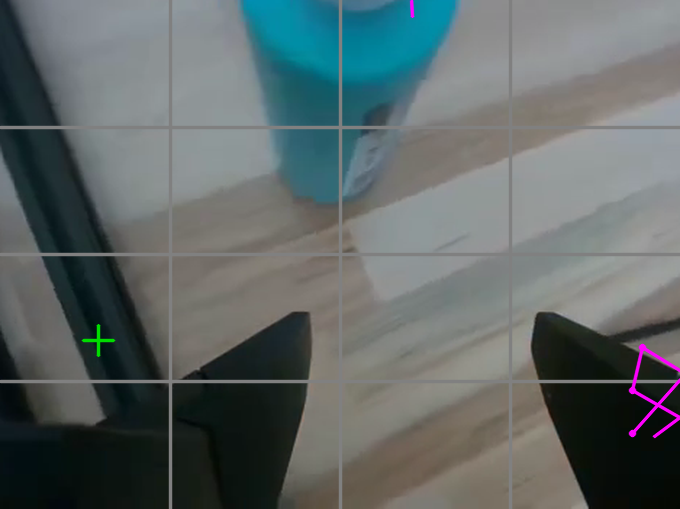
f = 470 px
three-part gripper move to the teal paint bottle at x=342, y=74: 20 mm left / 57 mm up / 8 mm forward
